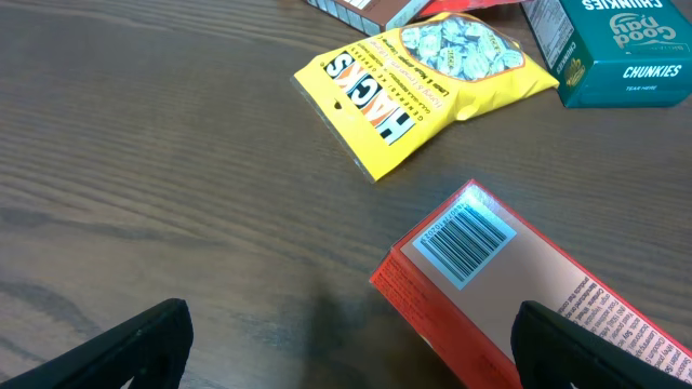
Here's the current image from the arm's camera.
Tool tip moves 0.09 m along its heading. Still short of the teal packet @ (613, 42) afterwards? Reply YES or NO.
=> YES
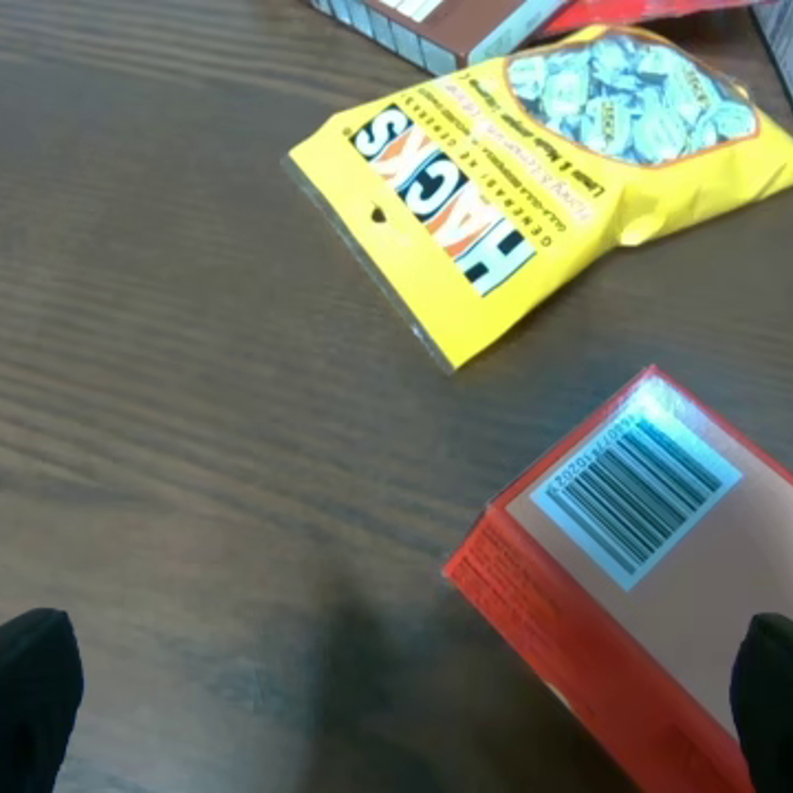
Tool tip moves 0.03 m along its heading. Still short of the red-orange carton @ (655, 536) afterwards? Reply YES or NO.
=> YES
